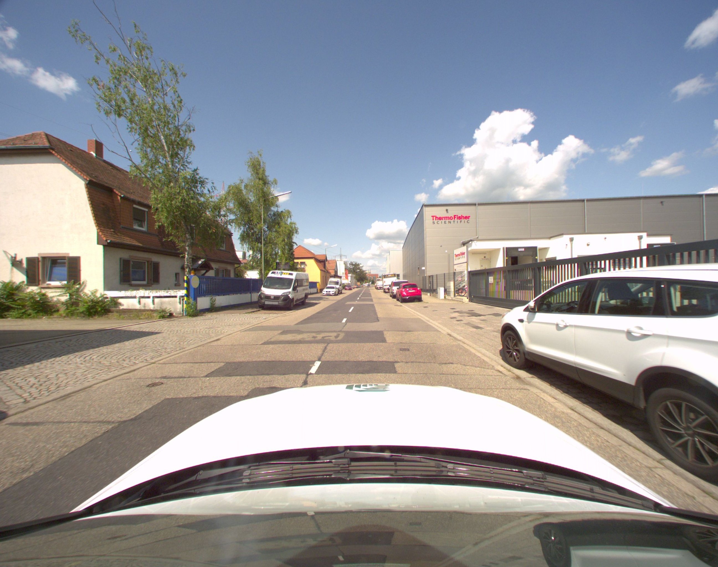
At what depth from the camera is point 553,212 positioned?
101 feet

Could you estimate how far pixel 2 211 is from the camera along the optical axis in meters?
13.2

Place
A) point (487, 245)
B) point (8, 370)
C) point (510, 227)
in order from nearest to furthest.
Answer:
point (8, 370) < point (487, 245) < point (510, 227)

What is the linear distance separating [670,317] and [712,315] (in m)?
0.28

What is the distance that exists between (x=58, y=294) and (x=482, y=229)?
3479 centimetres

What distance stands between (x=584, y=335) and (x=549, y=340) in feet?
2.15

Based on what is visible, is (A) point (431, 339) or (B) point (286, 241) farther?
(B) point (286, 241)

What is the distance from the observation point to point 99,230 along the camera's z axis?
1294 centimetres

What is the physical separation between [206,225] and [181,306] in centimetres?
434

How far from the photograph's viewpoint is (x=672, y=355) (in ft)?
7.40

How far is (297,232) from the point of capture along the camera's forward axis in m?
25.6

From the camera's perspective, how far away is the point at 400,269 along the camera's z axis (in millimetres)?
77091

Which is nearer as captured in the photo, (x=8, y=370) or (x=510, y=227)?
(x=8, y=370)

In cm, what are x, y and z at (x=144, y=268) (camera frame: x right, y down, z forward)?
(-1300, -76, 1592)

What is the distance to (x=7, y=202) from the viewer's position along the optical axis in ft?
43.6

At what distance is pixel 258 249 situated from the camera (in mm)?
22794

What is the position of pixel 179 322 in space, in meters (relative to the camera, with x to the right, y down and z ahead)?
(-7.51, 1.65, 10.97)

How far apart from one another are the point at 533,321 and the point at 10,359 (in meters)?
10.1

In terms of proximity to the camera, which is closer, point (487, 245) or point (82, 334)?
point (82, 334)

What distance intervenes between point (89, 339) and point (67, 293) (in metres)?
8.54

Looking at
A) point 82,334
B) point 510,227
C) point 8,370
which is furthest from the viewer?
point 510,227

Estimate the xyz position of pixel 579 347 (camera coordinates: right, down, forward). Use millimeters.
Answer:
(2642, 791, 3301)

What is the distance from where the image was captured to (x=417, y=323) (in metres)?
10.1
